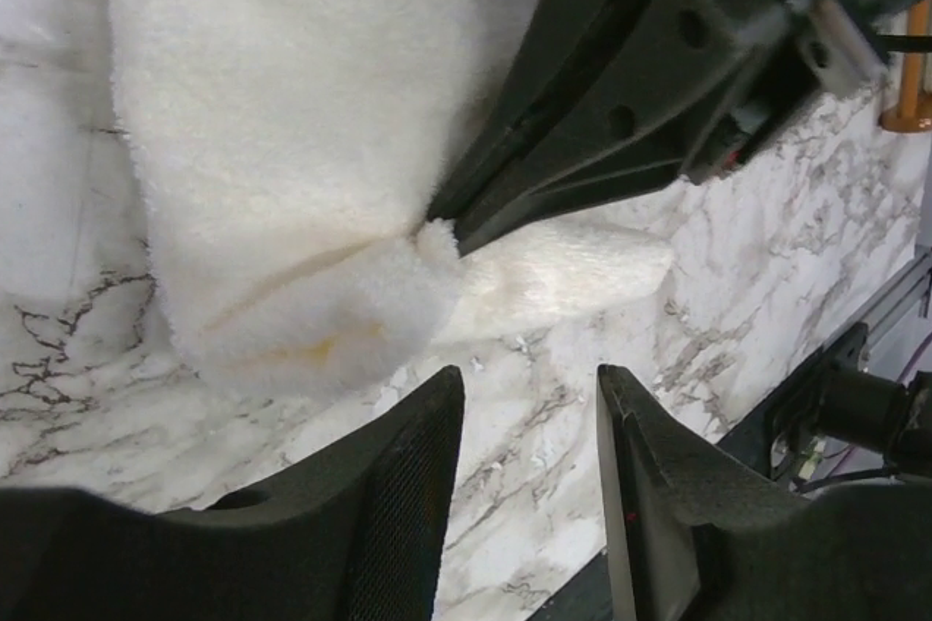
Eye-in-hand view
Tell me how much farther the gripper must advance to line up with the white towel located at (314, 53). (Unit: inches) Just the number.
2.7

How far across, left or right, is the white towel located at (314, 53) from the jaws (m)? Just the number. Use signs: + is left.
0.054

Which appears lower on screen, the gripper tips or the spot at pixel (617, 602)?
the spot at pixel (617, 602)

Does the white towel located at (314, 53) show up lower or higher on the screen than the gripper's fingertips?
higher

